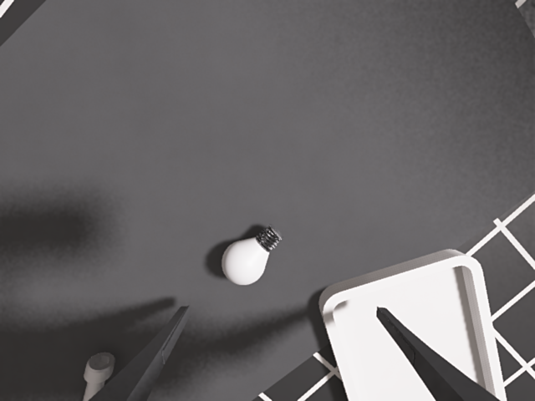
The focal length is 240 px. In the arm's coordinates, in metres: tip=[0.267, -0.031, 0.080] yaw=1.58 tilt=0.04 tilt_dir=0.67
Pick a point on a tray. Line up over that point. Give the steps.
Tray: pixel (425, 310)
Where the gripper would land: (280, 292)
Error right in the picture: about 0.096 m
Error up in the picture: about -0.012 m
Picture right, in the arm's axes = (cos(yaw), sin(yaw)) = (cos(1.58), sin(1.58)) = (-0.009, 1.000)
Picture up, in the arm's axes = (-sin(yaw), cos(yaw)) = (-1.000, -0.009)
Move = error right * picture right + error up * picture up = 0.096 * (-0.009, 1.000) + (-0.012) * (-1.000, -0.009) = (0.011, 0.096) m
New position = tip + move = (0.267, -0.031) + (0.011, 0.096) = (0.278, 0.065) m
Distance to move = sqrt(0.011^2 + 0.096^2) = 0.097 m
Lined up to begin with (within 0.02 m)? 0.097 >= 0.02, so no
